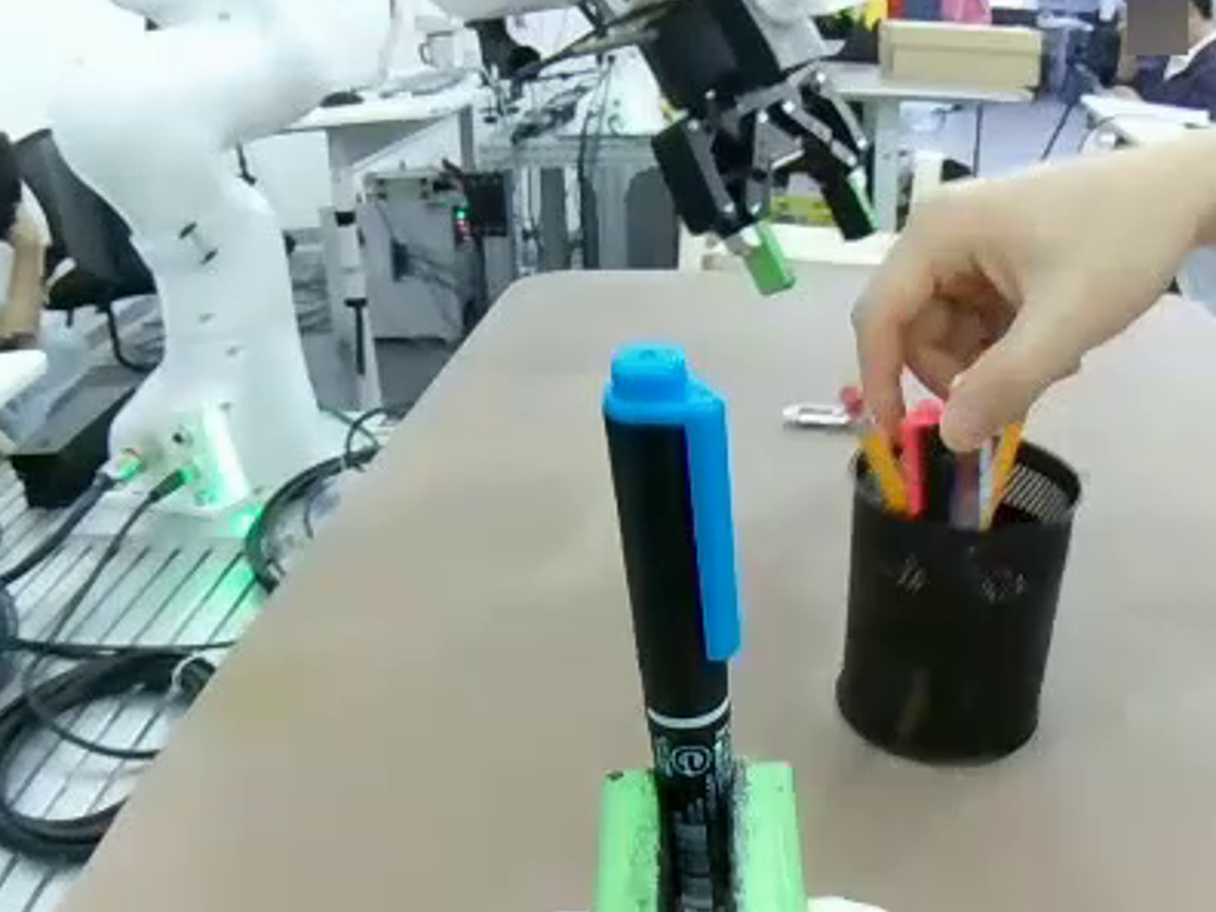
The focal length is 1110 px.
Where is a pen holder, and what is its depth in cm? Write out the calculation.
Position in the image: (953, 603)
Edges: (848, 591), (1056, 608)
Span in the image = √((1056 − 848)² + (608 − 591)²) = 209 px
True span ≈ 7.5 cm
Distance from the camera = focal length × true span ÷ span in the image = 1110 × 7.5 ÷ 209 = 39.8 cm
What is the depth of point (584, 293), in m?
0.87
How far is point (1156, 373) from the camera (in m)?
0.72
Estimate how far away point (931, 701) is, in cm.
39.1
